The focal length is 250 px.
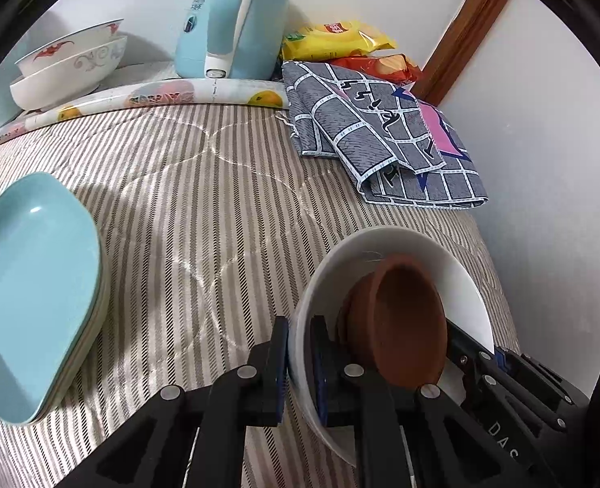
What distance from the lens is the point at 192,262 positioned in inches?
5.78

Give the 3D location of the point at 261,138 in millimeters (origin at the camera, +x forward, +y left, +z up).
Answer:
(232, 38, 107)

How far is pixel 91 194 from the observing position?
0.144 metres

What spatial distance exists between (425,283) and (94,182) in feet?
0.831

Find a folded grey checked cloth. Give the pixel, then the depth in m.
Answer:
[383, 141], 0.186 m

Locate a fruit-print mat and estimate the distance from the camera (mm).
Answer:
[140, 100], 198 mm

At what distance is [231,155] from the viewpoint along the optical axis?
207mm

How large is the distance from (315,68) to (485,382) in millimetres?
304

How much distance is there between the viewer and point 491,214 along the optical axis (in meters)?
0.371

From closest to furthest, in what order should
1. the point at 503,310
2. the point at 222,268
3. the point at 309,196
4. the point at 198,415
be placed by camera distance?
1. the point at 198,415
2. the point at 222,268
3. the point at 309,196
4. the point at 503,310

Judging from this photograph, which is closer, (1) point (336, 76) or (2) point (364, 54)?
(1) point (336, 76)

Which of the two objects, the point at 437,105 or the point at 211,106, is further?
the point at 437,105

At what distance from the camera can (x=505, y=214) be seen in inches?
13.35

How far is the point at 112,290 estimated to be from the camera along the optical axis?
0.391 ft

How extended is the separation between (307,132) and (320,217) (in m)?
0.090

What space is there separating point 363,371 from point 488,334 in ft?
0.324

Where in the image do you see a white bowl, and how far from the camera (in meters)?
(456, 270), 0.128 meters

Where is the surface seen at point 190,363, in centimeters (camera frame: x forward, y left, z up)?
(11.6, 6.0, -6.5)

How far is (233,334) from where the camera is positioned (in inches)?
5.22

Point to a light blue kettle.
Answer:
[229,23]

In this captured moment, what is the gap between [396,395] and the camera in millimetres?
68
